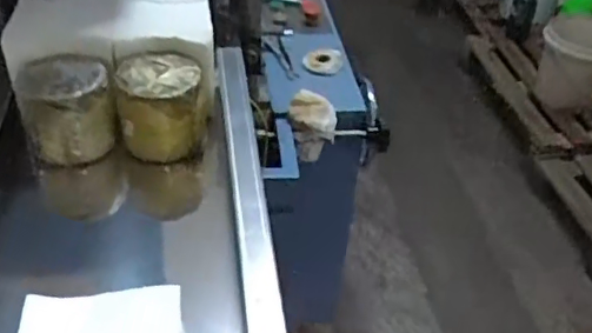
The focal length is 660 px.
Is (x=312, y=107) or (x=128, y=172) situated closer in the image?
(x=128, y=172)

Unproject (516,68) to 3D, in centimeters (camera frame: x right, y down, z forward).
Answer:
(88.4, -39.2, 263.5)

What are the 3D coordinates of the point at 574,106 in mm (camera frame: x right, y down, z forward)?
(970, -209, 2279)

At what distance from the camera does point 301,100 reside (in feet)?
3.560

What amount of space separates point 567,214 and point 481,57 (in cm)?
82.7

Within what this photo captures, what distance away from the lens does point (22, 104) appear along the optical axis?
710mm

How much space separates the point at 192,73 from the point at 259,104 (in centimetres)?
33.9

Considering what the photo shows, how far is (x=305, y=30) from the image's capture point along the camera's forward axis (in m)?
1.330

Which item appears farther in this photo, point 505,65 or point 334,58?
point 505,65

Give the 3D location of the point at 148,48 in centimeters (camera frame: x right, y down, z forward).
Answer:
(-16.7, -13.4, 75.3)

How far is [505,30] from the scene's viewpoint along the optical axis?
106.32 inches

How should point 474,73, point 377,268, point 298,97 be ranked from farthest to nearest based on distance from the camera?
1. point 474,73
2. point 377,268
3. point 298,97

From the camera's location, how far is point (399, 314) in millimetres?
1990

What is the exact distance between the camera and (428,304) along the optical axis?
204.6cm

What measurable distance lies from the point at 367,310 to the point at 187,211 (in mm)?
1079

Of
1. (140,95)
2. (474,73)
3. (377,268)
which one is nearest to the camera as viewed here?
(140,95)

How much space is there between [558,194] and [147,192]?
5.170ft

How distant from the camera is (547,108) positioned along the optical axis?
7.440ft

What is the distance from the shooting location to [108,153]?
76.6cm

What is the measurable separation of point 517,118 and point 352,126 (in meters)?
1.405

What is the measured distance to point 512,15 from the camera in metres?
2.727

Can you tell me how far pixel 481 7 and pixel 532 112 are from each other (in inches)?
23.02

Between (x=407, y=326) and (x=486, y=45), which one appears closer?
(x=407, y=326)
